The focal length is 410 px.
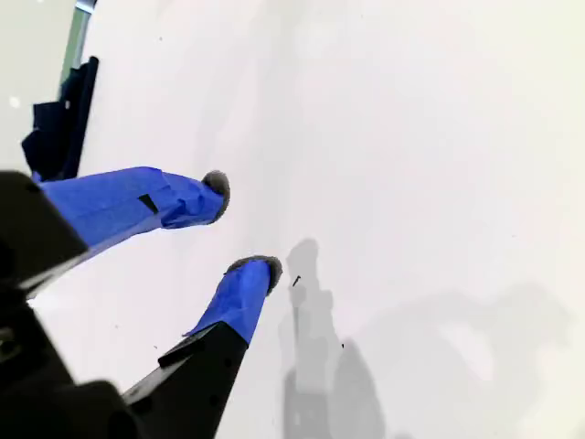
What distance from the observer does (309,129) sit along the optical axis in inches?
7.49

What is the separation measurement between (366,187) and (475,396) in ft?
0.262

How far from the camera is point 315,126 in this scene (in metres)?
0.188

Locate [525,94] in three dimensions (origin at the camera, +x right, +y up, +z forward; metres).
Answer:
(0.070, 0.038, 0.127)

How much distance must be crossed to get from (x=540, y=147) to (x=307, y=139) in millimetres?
97

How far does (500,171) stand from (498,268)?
0.030 meters

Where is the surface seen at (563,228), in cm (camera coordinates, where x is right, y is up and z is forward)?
(7.3, -0.3, 11.3)

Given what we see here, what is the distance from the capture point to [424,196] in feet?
0.475

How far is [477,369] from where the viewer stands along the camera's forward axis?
0.124 m

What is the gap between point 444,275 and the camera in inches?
5.31

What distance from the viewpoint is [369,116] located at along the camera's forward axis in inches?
6.54

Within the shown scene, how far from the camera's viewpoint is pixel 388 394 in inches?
5.64

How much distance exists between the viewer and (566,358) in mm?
109

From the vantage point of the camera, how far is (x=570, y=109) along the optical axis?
0.385 feet

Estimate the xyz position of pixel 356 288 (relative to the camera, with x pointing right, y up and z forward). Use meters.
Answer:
(0.023, -0.027, 0.158)

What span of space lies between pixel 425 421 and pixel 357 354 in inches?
1.25

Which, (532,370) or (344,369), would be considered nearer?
(532,370)

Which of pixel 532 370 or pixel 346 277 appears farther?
pixel 346 277

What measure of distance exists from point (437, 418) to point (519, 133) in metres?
0.092

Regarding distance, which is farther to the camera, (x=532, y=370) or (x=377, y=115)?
(x=377, y=115)
